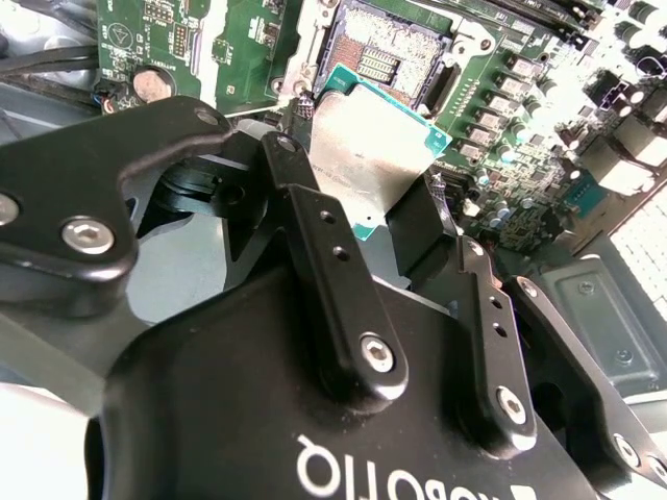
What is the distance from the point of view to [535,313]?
0.117 m

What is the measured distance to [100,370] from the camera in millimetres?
63

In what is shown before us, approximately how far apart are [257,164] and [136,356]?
70 mm

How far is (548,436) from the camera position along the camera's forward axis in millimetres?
84

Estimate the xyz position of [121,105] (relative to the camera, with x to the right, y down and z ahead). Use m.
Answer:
(-0.121, -0.082, 0.236)

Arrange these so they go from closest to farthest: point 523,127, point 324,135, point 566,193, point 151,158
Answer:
1. point 151,158
2. point 324,135
3. point 523,127
4. point 566,193

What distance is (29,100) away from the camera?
246 millimetres

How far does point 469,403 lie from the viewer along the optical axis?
0.076m

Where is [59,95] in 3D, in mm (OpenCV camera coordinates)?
(-166, -94, 250)

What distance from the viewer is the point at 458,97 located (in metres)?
0.227

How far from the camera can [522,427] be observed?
7.3 centimetres

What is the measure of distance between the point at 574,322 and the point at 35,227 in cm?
24.8

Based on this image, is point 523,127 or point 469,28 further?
point 523,127

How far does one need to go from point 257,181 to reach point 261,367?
6.5 centimetres

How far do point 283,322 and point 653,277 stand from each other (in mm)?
224

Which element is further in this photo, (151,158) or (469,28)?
(469,28)

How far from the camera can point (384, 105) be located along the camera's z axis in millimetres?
141

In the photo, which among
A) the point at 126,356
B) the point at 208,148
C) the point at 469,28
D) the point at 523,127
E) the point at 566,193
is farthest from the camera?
the point at 566,193

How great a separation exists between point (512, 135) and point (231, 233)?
18.9cm

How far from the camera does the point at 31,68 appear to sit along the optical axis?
0.230 m

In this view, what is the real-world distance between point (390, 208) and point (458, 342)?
0.076 meters

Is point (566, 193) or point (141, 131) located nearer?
point (141, 131)

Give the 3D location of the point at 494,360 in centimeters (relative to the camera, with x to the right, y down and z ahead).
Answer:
(3.3, 2.3, 8.4)
